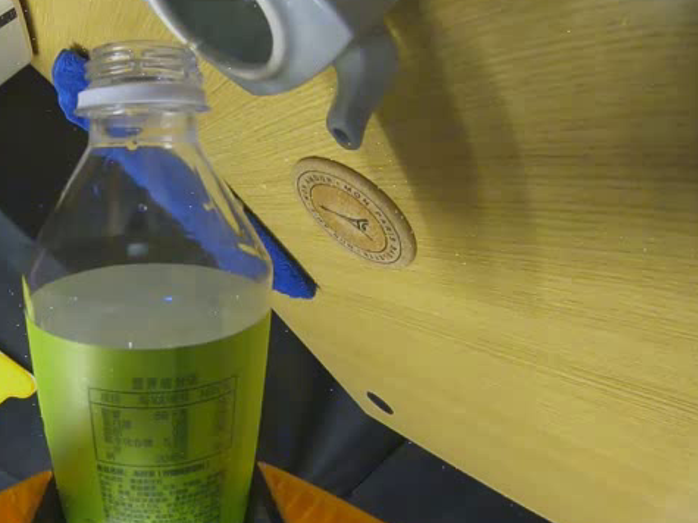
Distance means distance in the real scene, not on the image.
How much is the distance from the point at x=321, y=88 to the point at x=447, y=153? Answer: 71 millimetres
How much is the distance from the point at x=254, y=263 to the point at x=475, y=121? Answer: 128 millimetres
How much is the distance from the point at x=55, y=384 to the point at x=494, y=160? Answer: 183 millimetres
